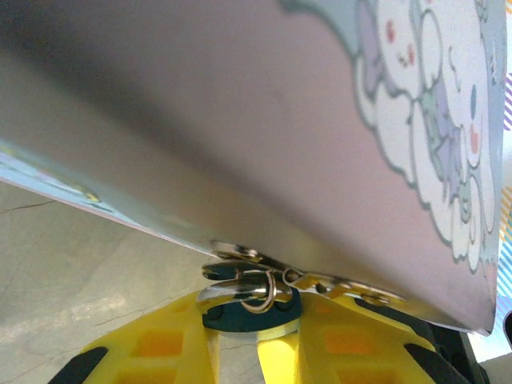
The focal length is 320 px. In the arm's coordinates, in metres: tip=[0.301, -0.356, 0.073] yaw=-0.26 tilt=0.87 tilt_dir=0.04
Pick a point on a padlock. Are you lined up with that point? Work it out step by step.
Padlock: at (250, 290)
Spot straight below the gripper: (158, 263)
Offset right in the picture ≈ -0.013 m (measured parallel to the ground, though from here the point appears right of the landing spot)
Offset up in the picture ≈ 0.016 m (measured parallel to the ground, though from here the point appears below the landing spot)
Picture right, in the arm's axes = (cos(yaw), sin(yaw)) = (cos(-0.26), sin(-0.26)) = (0.966, -0.257)
Picture up, in the arm's axes = (-sin(yaw), cos(yaw)) = (0.257, 0.966)
Move = offset right × picture right + offset up × picture up = -0.013 × (0.966, -0.257) + 0.016 × (0.257, 0.966) = (-0.008, 0.019) m
Goal = tip + move = (0.301, -0.356) + (-0.008, 0.019) = (0.293, -0.337) m
Distance to move = √((-0.008)² + 0.019²) = 0.021 m
Lined up (within 0.02 m)? 0.021 ≥ 0.02, so no
